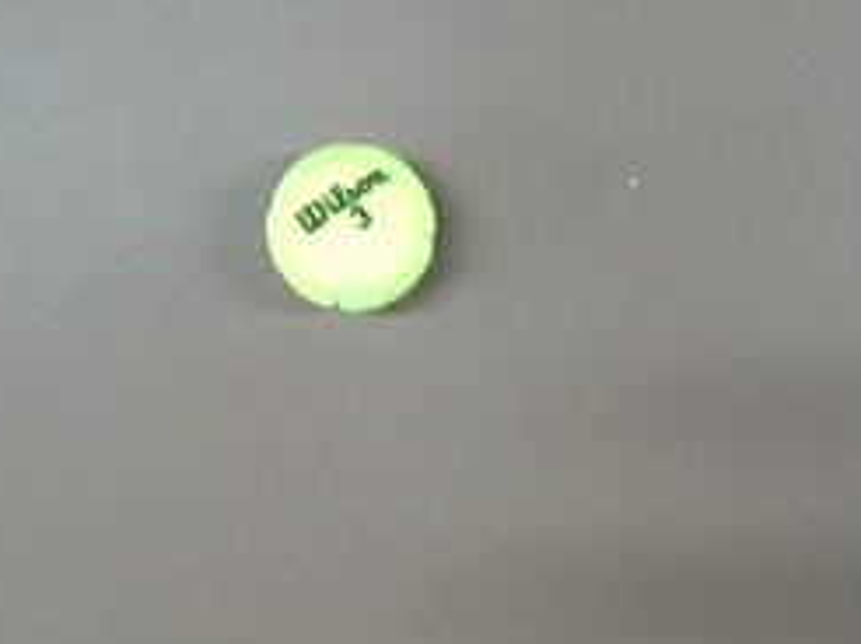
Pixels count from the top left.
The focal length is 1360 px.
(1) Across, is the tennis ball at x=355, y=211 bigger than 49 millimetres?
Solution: yes
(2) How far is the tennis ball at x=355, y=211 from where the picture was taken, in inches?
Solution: 21 inches
